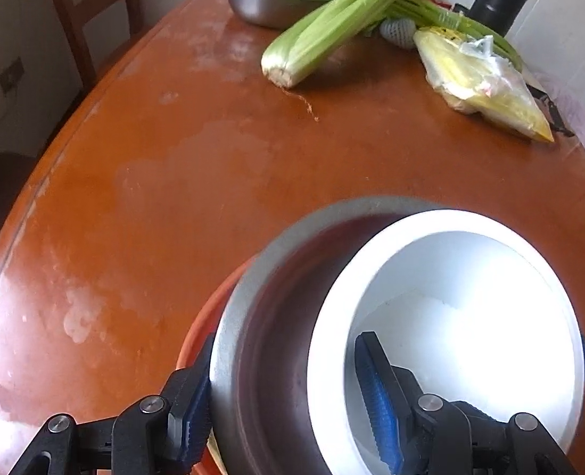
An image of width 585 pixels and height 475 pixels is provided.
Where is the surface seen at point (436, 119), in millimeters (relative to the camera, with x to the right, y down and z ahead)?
(164, -137, 336)

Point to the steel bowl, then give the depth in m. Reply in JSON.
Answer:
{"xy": [271, 370], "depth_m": 0.099}

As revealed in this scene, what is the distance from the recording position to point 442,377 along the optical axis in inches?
4.90

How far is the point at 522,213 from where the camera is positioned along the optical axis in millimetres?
291

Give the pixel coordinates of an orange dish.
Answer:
[196,342]

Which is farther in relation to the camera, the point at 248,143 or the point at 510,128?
the point at 510,128

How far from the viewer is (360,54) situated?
38.1 centimetres

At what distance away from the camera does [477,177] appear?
0.978 ft

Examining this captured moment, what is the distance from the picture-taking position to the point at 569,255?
0.927ft

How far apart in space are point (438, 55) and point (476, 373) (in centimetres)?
40.1

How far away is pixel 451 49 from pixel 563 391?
432 millimetres

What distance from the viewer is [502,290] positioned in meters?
0.12

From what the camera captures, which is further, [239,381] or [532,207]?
[532,207]

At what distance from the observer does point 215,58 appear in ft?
1.01

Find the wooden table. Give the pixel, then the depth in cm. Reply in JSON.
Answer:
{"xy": [195, 148], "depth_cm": 23.6}

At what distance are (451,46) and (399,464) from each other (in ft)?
1.59

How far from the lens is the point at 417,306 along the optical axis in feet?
0.44

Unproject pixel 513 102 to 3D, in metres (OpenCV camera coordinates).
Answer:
(0.293, -0.185, 0.339)

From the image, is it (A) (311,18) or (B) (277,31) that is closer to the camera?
(A) (311,18)

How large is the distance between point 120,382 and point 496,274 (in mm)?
188
